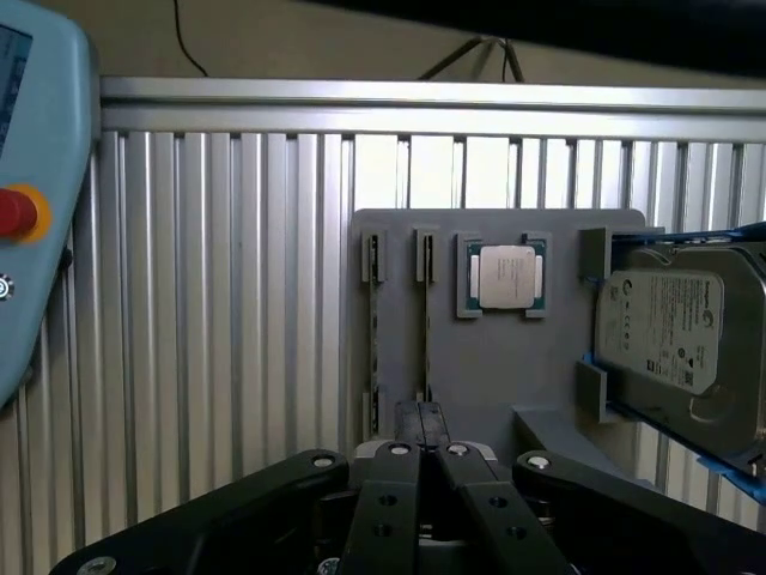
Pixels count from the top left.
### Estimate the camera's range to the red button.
27.7 cm

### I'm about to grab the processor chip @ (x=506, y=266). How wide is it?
3.7 cm

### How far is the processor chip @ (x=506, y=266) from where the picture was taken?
31.8 cm

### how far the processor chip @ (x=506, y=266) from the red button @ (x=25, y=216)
30.0 cm

